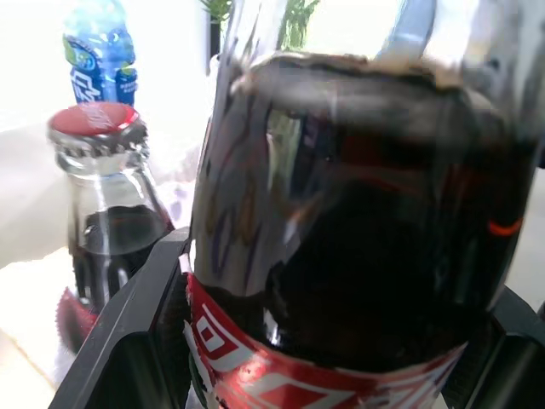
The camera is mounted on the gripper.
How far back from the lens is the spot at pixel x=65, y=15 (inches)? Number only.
12.9

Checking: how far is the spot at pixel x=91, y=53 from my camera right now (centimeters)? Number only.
34.4

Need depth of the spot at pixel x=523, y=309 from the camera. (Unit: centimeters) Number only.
6.3

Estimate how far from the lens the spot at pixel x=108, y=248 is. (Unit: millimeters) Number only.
130

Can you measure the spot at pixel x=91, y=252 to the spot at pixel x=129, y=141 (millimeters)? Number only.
48

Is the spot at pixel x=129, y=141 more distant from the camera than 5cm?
yes

